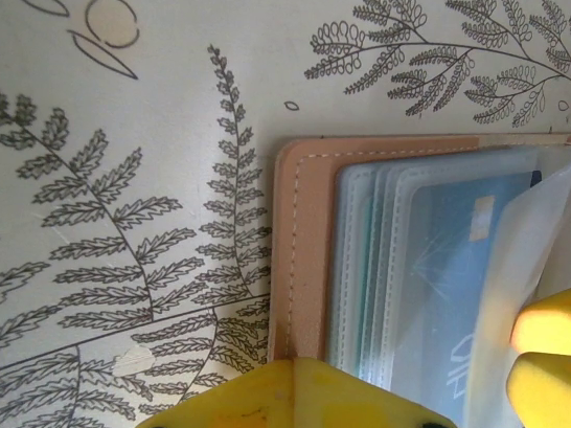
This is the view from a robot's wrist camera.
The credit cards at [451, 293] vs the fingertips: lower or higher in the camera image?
Higher.

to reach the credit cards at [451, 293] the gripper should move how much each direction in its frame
Right by 4.1 cm / up by 1.1 cm / forward by 1.8 cm.

